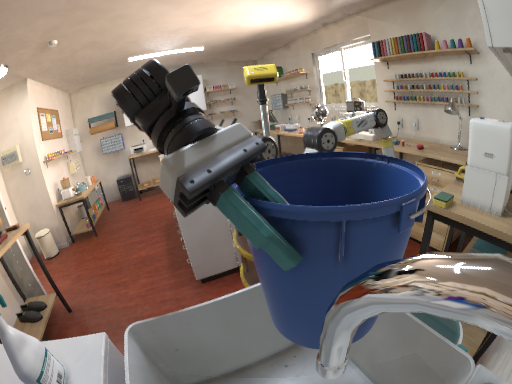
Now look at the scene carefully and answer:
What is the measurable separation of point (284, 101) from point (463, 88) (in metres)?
3.165

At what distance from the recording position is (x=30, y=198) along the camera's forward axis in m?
2.219

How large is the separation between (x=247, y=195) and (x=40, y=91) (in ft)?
13.137

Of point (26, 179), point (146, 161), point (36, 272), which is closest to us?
point (36, 272)

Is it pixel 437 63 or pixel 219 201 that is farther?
pixel 437 63

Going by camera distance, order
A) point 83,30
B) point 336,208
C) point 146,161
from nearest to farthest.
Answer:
point 336,208
point 83,30
point 146,161

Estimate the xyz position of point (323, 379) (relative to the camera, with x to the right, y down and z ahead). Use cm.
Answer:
(19.6, 54.4, 51.9)

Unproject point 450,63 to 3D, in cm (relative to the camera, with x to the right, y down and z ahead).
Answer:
(179.5, -118.6, 143.6)

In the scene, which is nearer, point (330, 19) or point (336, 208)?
point (336, 208)

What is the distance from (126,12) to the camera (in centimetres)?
150.2

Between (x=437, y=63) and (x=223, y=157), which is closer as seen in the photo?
(x=223, y=157)

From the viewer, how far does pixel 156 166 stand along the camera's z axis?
15.153 feet

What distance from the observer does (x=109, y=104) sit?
387.5 centimetres

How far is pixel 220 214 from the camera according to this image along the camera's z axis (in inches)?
67.45

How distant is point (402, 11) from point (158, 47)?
3.137 metres

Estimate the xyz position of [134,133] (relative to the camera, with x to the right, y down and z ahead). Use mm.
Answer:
(-2446, -1178, 4253)

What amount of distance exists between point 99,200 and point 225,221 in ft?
10.566

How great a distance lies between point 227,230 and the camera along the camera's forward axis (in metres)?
1.771

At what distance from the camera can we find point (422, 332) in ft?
1.084

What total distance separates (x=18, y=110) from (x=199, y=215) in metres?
3.006

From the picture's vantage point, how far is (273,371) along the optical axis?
0.575 metres

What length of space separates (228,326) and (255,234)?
0.452 metres

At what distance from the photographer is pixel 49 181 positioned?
2417 millimetres
